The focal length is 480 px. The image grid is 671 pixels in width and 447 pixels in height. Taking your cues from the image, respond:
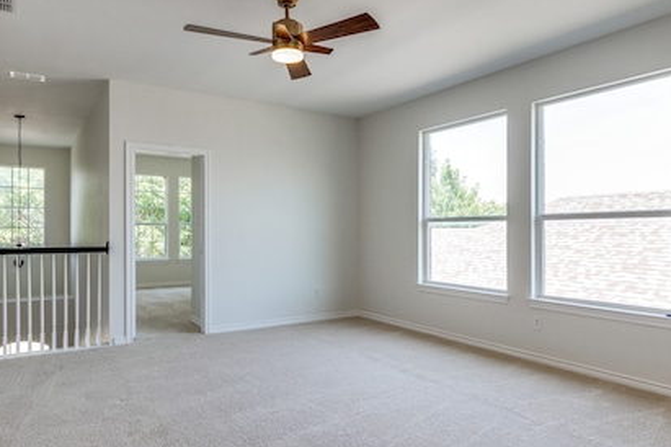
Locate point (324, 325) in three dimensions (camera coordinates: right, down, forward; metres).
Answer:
(-0.16, 1.24, 5.81)

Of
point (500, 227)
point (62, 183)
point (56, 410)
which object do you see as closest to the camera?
point (56, 410)

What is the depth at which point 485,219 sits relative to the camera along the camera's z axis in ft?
16.1

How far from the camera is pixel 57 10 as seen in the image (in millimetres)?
3227

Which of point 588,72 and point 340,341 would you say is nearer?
point 588,72

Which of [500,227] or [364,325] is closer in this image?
[500,227]

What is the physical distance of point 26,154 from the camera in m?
8.95

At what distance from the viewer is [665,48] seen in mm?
3529

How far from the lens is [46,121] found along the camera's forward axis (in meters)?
6.79

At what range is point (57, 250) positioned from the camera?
179 inches

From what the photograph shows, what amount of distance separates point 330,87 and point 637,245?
3.15 metres

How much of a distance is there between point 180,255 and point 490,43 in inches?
304

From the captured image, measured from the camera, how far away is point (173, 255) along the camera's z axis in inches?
386

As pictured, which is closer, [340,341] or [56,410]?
[56,410]

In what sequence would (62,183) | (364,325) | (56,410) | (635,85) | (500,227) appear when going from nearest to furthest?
1. (56,410)
2. (635,85)
3. (500,227)
4. (364,325)
5. (62,183)

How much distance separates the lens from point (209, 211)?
5.35m

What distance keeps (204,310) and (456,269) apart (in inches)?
111

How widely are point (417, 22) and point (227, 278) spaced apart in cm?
340

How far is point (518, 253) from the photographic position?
4.51 m

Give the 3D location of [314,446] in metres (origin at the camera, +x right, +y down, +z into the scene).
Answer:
(-0.12, 1.21, 2.59)

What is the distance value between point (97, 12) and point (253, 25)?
109 centimetres

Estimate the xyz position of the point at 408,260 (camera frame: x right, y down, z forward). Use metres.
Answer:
(0.85, 0.44, 5.74)

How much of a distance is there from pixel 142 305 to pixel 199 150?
3.13 meters
